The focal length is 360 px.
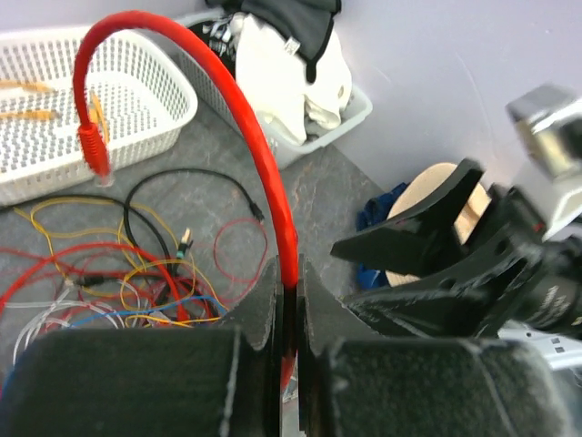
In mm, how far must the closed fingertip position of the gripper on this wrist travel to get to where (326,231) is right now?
493

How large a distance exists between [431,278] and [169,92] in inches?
22.27

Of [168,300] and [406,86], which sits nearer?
[168,300]

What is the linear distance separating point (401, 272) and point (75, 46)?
24.25 inches

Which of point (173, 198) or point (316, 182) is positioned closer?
point (173, 198)

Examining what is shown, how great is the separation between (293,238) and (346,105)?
65.4 cm

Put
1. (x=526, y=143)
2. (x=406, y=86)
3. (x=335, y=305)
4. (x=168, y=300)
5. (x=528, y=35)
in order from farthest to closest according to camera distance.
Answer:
(x=406, y=86) > (x=528, y=35) > (x=168, y=300) > (x=526, y=143) > (x=335, y=305)

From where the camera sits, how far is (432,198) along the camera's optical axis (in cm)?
25.8

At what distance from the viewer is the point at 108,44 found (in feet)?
1.960

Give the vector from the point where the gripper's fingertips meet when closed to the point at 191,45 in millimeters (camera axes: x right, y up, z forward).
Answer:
(-29, 69, -46)

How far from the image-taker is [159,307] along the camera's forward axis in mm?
450

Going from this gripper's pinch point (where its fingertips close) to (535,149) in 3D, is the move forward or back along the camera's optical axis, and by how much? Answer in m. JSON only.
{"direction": "forward", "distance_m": 0.039}

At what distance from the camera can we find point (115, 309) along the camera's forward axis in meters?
0.445

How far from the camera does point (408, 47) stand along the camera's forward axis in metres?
0.623

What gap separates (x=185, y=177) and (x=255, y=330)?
55.3 centimetres

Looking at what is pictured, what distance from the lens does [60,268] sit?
449 mm

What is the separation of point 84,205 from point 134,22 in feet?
1.504

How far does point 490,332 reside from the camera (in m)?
0.184

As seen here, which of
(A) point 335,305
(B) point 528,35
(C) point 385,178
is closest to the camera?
(A) point 335,305

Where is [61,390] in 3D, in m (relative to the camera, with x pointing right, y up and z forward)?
(-0.020, -0.015, 0.030)

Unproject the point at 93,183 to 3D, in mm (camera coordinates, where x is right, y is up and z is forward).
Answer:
(-301, 54, 525)

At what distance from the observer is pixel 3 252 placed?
436 millimetres

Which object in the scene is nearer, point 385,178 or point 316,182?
point 316,182

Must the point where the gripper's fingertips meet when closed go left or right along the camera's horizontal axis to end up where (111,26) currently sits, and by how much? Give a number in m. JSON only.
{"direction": "left", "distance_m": 0.065}

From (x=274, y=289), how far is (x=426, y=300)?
12.4 cm

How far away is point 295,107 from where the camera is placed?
62.5 centimetres

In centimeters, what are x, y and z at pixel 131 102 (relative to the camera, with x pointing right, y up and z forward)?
(-29.0, 20.7, 62.3)
